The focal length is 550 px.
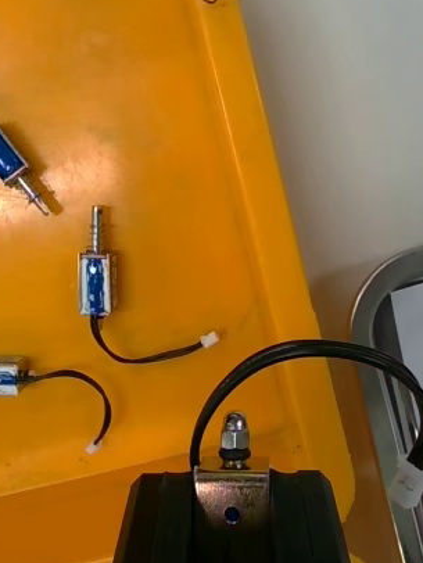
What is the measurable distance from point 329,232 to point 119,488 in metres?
0.16

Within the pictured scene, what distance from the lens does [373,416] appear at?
0.26 meters

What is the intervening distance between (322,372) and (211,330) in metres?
0.08

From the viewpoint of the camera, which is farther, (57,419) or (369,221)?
(57,419)

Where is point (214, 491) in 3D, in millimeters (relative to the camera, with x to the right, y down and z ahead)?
(1, 39, 104)

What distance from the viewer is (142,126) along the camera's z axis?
264 millimetres

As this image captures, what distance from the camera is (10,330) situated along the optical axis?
0.933ft

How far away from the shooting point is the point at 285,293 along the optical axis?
21.1 centimetres

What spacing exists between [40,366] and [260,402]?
114 millimetres

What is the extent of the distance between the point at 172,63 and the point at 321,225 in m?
0.11

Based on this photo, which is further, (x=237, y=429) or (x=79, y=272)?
(x=79, y=272)

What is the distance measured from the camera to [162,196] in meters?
0.27

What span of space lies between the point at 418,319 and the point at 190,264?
11.9 cm

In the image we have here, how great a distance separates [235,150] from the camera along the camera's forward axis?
0.20 m

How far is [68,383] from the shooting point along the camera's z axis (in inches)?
11.37

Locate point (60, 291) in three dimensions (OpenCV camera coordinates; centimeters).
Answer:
(-7.6, 0.5, 28.0)

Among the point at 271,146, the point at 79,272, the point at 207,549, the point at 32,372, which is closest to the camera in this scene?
the point at 207,549

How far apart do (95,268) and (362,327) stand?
12.8 centimetres

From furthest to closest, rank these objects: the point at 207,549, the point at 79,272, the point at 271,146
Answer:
the point at 79,272
the point at 271,146
the point at 207,549

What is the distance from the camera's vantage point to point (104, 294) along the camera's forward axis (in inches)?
10.40

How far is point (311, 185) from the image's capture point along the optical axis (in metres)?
0.27

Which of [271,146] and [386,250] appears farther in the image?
[386,250]

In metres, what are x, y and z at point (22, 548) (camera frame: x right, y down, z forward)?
(-0.083, 0.118, 0.254)
